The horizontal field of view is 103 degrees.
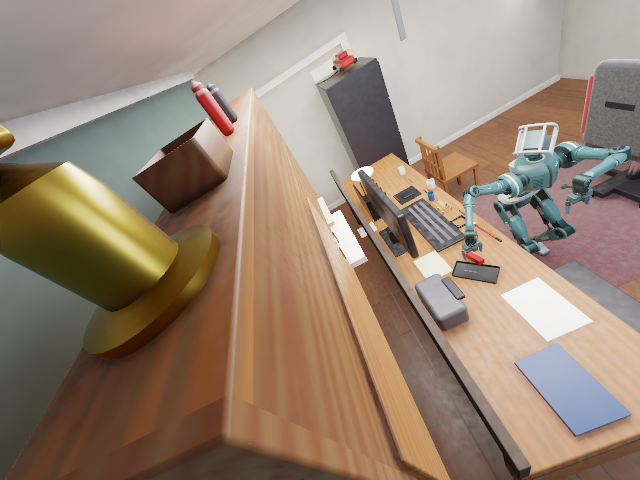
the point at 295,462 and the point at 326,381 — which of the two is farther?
the point at 326,381

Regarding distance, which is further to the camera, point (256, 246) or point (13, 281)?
point (13, 281)

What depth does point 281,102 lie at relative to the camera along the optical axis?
11.640ft

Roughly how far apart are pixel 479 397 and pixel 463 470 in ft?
3.562

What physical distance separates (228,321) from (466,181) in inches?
159.48

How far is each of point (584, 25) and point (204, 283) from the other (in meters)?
5.762

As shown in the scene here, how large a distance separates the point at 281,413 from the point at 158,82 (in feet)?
6.504

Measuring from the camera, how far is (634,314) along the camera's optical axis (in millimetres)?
1394

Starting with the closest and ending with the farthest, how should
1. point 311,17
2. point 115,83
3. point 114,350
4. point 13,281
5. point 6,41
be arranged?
1. point 114,350
2. point 6,41
3. point 13,281
4. point 115,83
5. point 311,17

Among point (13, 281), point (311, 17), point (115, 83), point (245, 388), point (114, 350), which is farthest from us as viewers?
point (311, 17)

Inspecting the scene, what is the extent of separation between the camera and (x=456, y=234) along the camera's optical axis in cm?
211.5

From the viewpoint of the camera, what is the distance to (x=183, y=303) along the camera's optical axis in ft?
0.837

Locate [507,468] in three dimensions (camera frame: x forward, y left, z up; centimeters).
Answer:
(161.7, -117.9, -143.7)

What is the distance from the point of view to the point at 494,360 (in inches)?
57.54

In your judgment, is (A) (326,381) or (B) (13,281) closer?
(A) (326,381)

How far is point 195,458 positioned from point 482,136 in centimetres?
503.6

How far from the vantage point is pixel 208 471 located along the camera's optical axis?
0.168 m

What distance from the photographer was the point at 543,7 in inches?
138.85

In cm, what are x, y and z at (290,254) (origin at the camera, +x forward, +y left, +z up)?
(46.7, 5.4, -2.6)

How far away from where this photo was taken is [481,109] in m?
4.189

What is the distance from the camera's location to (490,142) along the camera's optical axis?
152.59 inches

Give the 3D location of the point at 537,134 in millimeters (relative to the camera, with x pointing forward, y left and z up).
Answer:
(1633, -1382, 670)

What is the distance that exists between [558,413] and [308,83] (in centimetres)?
392.3
